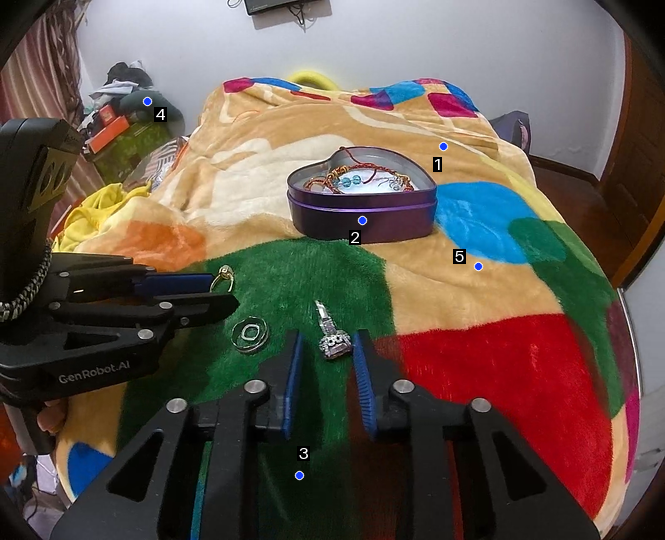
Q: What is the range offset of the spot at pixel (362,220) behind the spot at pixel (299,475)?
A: Approximately 7.1 centimetres
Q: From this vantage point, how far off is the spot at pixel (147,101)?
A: Approximately 103.1 centimetres
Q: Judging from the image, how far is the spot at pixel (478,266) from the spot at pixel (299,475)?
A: Approximately 14.4 centimetres
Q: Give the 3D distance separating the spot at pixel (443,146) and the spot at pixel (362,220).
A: Approximately 18.9 centimetres
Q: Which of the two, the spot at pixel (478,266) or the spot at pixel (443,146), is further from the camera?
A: The spot at pixel (443,146)
